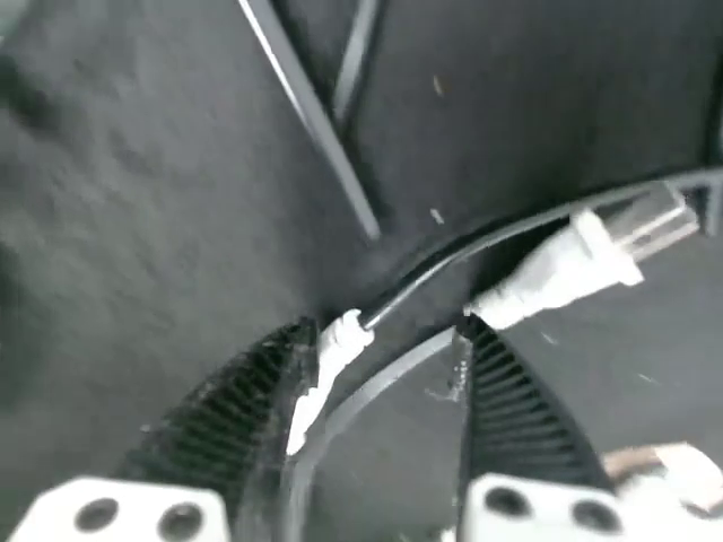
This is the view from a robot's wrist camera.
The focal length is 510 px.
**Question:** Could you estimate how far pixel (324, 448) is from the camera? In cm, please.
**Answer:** 17 cm

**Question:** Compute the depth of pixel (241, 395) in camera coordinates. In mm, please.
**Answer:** 101 mm

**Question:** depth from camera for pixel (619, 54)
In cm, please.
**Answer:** 10 cm

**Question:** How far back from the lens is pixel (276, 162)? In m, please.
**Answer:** 0.10 m

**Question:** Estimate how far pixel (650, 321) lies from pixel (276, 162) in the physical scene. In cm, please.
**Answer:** 12 cm

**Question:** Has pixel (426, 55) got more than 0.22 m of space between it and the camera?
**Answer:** no

